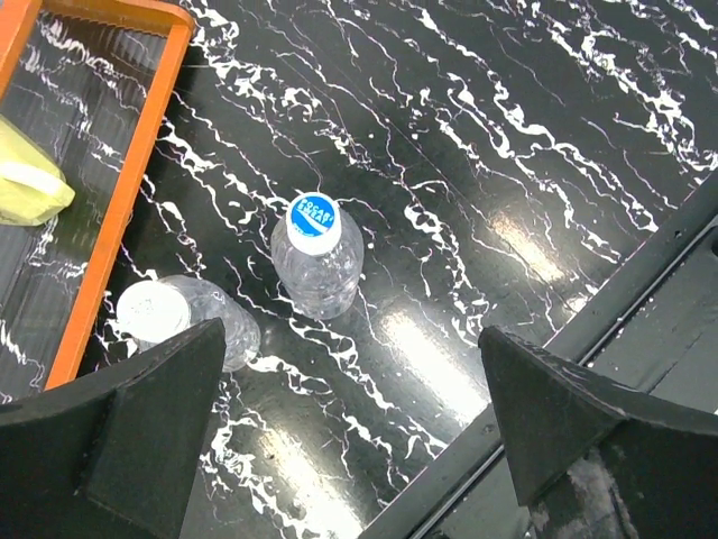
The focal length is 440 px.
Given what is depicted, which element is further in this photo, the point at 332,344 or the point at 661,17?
the point at 661,17

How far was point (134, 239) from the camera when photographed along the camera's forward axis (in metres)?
0.447

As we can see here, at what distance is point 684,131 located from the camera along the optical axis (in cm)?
50.8

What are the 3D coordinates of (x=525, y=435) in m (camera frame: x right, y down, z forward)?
(0.043, 0.042, 0.114)

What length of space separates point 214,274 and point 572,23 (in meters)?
0.520

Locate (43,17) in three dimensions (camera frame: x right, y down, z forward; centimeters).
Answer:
(-36.1, -29.1, 49.3)

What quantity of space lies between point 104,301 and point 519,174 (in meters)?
0.456

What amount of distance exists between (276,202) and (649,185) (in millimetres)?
417

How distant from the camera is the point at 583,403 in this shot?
3.35 inches

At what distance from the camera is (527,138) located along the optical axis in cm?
49.5

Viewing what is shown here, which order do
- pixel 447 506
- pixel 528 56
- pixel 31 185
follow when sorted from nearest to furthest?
pixel 31 185, pixel 447 506, pixel 528 56

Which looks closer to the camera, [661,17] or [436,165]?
[436,165]

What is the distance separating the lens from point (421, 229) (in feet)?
1.525

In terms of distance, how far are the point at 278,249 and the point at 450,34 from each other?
0.397m

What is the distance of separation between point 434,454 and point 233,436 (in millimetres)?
192

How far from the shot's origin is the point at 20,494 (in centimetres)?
6.3

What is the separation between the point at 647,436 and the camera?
69 mm

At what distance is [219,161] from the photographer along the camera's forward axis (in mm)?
470

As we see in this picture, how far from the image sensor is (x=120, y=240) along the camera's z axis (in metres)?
0.446

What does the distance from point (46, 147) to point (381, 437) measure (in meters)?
0.461

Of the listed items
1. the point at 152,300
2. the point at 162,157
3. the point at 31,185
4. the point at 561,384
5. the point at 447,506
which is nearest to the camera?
the point at 561,384

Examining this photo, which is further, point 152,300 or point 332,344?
point 332,344

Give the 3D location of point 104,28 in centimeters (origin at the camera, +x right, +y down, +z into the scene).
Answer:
(-29.2, -28.0, 49.5)
